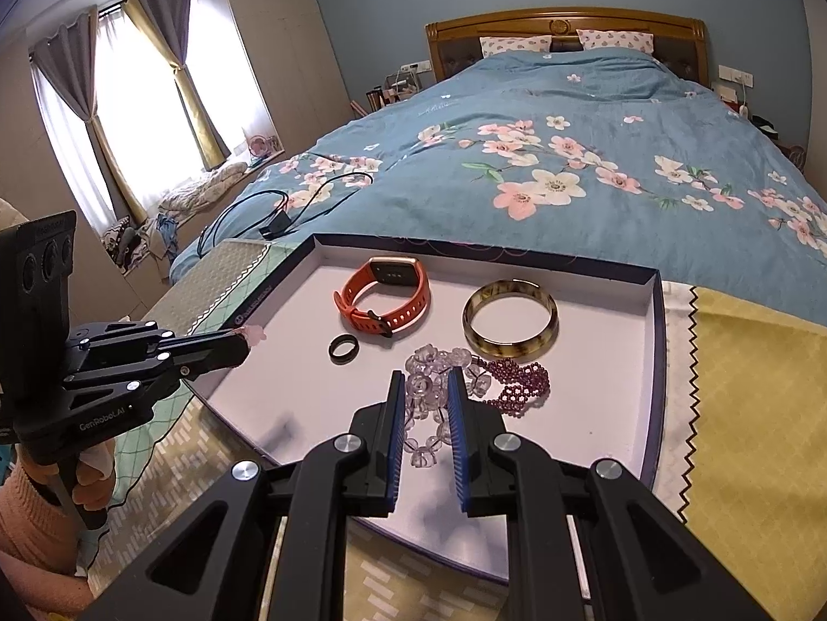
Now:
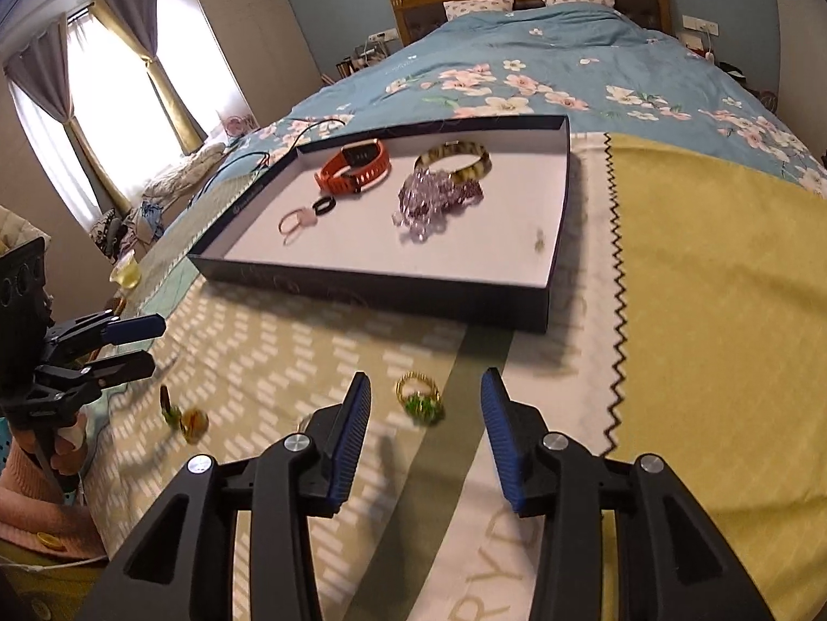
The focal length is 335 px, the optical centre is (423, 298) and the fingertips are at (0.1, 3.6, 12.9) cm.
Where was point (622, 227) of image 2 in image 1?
[697, 451]
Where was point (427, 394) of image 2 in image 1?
out of view
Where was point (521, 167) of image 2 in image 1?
[593, 328]
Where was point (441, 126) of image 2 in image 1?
[500, 255]
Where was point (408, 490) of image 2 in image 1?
out of view
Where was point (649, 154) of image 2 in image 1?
[734, 323]
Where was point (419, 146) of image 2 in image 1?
[467, 271]
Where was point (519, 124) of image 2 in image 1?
[595, 270]
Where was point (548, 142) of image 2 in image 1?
[629, 296]
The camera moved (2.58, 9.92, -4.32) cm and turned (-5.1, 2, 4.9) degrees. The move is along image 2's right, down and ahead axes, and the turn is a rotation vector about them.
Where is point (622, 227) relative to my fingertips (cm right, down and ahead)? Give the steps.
Same point in image 1: (697, 451)
Lens distortion: too large to triangulate
Depth by eye ≈ 17.1 cm
Right of the camera ≈ 11.9 cm
Down from the camera ≈ -4.3 cm
Offset = (right, down, depth) − fingertips = (11.9, -4.3, 17.1) − (0.1, 3.6, 12.9) = (11.8, -7.9, 4.2) cm
Would closing now pinch that exact spot? no
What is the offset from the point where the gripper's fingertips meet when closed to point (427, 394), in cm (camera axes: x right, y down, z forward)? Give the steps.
Same point in image 1: out of view, so can't triangulate
Depth by eye ≈ 13.3 cm
Right of the camera = (x − centre x) × depth / focal length = (427 − 423) × 13.3 / 335 = 0.2 cm
Down from the camera = (y − centre y) × depth / focal length = (394 − 298) × 13.3 / 335 = 3.8 cm
Offset = (right, down, depth) − fingertips = (0.2, 3.8, 13.3) − (0.1, 3.6, 12.9) = (0.1, 0.2, 0.4) cm
Would closing now pinch that exact spot? yes
